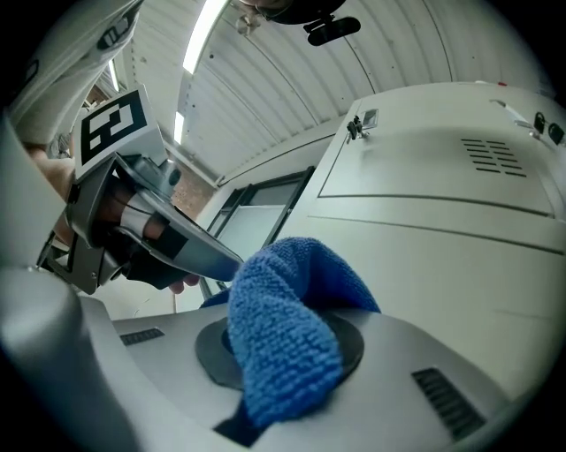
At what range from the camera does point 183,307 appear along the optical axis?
4.783ft

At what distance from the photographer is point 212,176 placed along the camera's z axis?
3840 mm

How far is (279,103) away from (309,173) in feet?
3.300

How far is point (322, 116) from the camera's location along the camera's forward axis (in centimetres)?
130.3

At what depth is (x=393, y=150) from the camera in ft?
0.409

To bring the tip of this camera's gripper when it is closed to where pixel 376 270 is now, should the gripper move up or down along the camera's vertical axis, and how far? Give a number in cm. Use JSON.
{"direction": "up", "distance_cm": 2.1}

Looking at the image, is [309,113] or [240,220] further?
[240,220]

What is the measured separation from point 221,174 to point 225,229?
2.158 metres

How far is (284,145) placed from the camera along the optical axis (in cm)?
182.8

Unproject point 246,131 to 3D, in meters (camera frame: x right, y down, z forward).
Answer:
(-0.651, -1.621, 1.988)

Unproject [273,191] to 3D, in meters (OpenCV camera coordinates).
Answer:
(-0.178, -0.598, 2.272)

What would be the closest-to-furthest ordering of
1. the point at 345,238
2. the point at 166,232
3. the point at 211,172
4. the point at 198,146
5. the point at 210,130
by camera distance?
1. the point at 166,232
2. the point at 345,238
3. the point at 210,130
4. the point at 198,146
5. the point at 211,172

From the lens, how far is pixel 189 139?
262.4cm

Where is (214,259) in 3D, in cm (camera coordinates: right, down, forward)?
(-5.3, 2.6, 9.4)

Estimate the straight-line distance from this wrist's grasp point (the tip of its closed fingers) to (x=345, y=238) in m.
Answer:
0.074

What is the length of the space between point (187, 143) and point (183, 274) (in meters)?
4.381

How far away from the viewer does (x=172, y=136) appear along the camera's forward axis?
2512 mm

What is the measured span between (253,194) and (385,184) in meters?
2.947

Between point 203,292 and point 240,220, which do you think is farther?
point 240,220

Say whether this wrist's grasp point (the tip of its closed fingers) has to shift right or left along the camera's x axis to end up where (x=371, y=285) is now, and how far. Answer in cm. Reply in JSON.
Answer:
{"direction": "right", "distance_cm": 6.8}

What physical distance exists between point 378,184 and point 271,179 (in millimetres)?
2464

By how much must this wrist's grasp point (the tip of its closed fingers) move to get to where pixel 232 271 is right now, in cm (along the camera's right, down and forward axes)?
(-3.8, -1.3, 0.1)

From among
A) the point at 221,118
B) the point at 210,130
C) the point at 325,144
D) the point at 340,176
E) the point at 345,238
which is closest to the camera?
the point at 345,238

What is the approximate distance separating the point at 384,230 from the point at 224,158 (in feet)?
12.055

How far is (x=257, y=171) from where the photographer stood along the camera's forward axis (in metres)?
2.466

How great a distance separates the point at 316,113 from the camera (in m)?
1.301

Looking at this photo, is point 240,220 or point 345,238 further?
point 240,220
